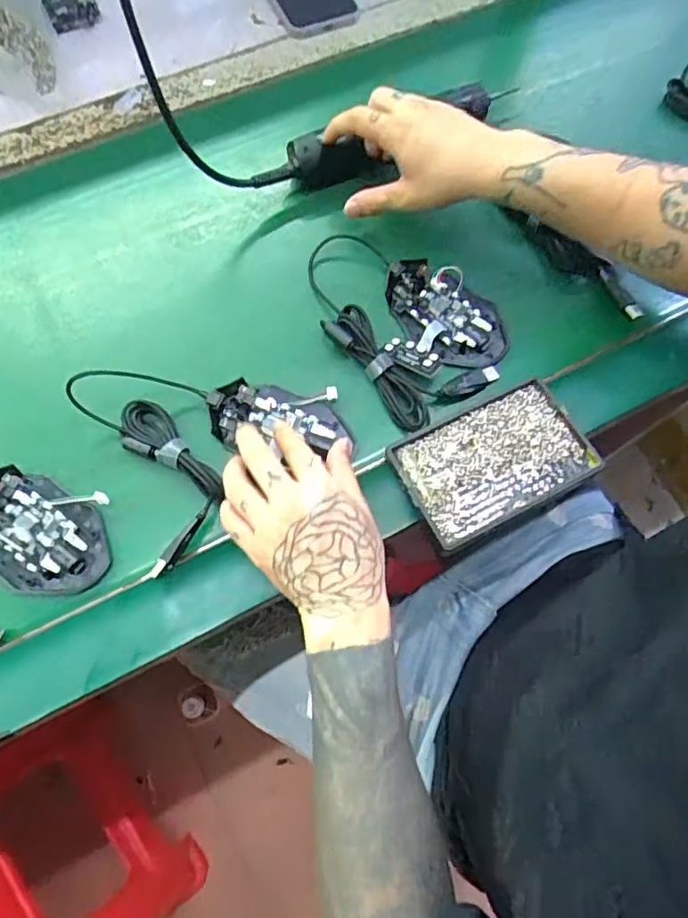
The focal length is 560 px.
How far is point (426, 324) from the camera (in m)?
0.460
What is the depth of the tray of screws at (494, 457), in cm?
42.7
